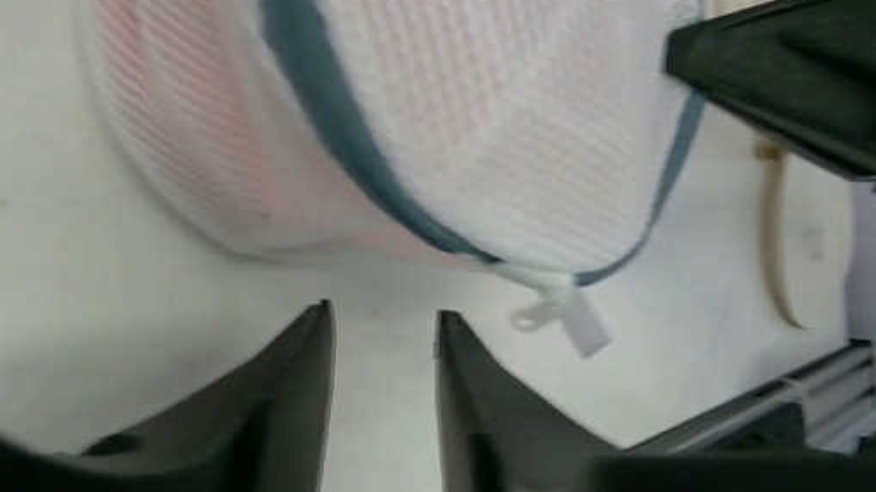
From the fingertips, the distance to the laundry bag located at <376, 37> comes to 0.06 metres.
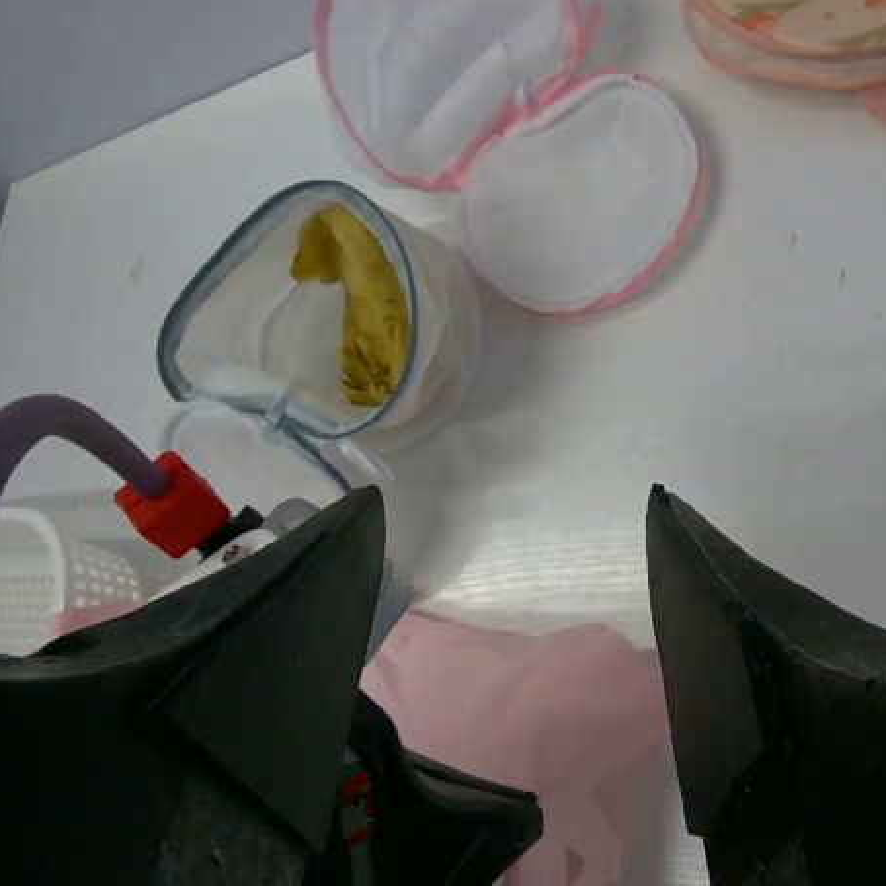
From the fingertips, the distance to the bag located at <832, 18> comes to 0.39 metres.
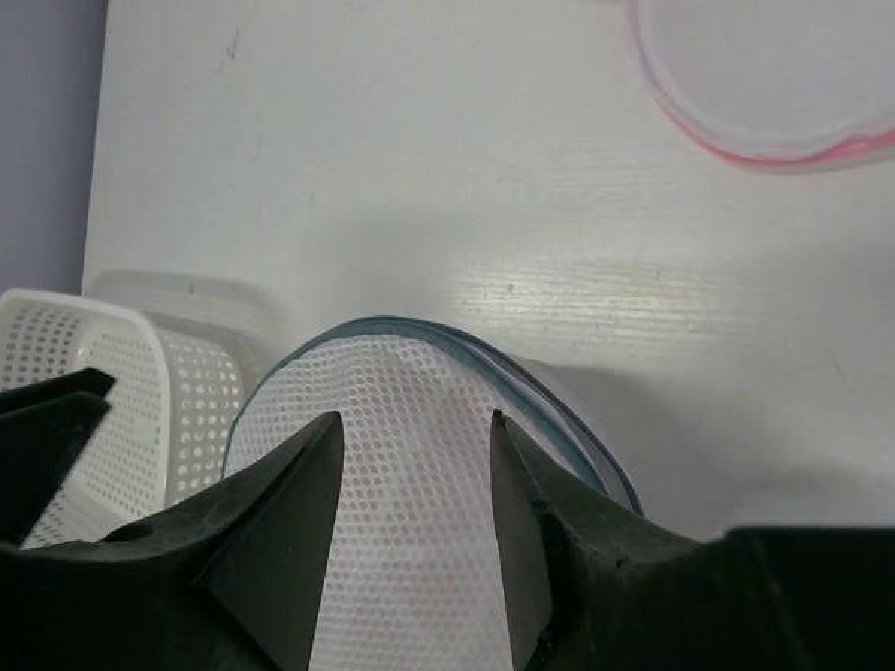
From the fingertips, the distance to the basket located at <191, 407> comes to 0.31 metres.
